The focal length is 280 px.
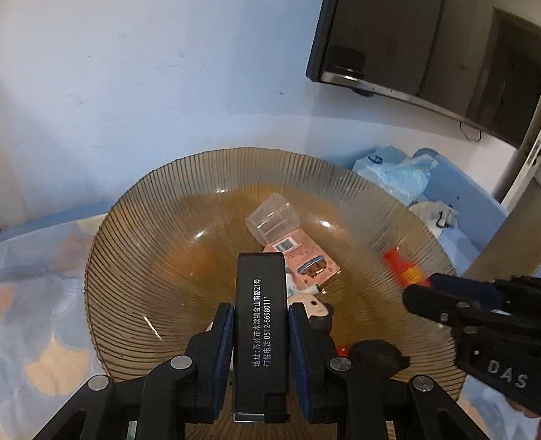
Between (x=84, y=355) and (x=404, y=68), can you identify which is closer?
(x=84, y=355)

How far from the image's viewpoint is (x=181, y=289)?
20.0cm

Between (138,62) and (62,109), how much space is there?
0.272 ft

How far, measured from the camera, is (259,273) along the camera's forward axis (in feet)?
0.427

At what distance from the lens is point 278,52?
0.851ft

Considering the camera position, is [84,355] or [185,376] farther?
[84,355]

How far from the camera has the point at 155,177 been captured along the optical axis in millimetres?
194

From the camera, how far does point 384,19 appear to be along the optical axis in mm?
170

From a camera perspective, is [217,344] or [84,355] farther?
[84,355]

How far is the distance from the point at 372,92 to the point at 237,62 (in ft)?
0.448

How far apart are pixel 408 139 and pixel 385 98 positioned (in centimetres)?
13.7

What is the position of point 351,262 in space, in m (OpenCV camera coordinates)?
(0.081, 0.041, 0.261)

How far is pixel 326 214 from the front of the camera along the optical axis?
0.906 ft

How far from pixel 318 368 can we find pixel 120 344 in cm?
10.1

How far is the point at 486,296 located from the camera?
12.7 cm

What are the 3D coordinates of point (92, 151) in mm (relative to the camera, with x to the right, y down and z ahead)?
(-177, -72, 228)

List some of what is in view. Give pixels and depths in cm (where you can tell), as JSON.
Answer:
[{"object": "ribbed amber glass bowl", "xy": [128, 255]}, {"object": "black lighter", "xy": [261, 322], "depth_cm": 11.2}]

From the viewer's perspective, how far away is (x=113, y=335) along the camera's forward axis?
0.370 feet
